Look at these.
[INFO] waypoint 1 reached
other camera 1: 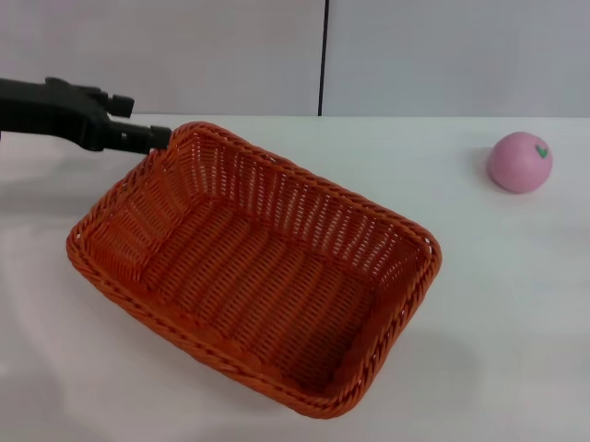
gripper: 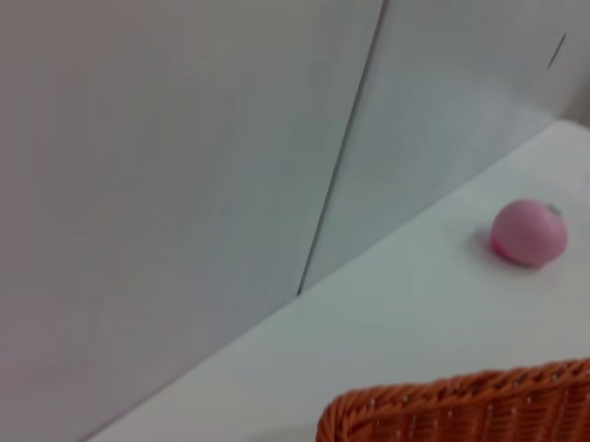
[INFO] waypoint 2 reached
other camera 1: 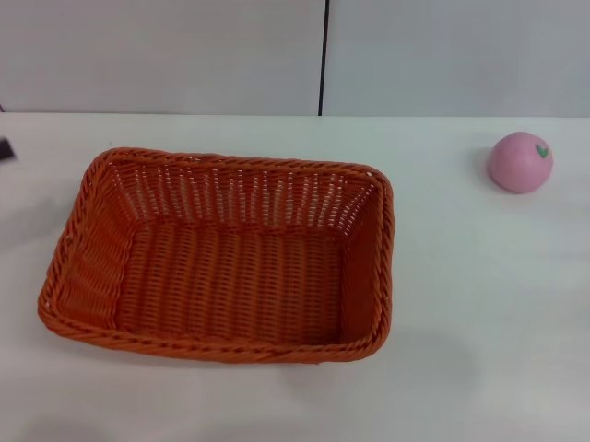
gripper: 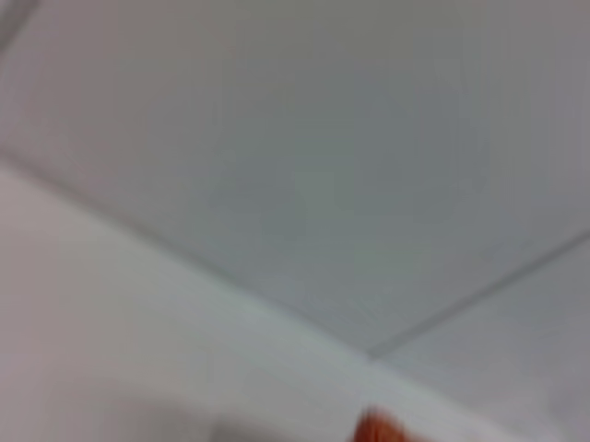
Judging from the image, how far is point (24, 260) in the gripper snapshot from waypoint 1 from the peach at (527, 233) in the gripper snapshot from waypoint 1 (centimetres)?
Around 49.8 centimeters.

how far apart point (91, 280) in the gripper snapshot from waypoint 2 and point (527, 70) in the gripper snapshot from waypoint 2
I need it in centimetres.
Around 29.1 centimeters.

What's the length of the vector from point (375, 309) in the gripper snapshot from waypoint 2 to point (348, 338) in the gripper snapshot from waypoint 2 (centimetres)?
Around 4.5 centimeters.

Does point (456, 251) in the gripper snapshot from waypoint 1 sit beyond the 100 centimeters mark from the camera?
Nope.

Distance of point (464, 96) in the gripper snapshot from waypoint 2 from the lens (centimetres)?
Around 35.0 centimeters.

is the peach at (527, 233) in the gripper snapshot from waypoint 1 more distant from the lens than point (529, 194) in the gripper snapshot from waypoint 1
Nope.

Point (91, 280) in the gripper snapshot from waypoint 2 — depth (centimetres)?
Around 33.9 centimeters.

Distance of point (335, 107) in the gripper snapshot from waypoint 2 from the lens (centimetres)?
Around 34.2 centimeters.

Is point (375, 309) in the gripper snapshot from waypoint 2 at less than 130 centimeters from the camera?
Yep.

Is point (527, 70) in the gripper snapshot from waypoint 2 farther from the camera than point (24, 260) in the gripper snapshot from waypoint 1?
Yep.

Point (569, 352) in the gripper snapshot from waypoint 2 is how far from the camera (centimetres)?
Around 61.1 centimeters.

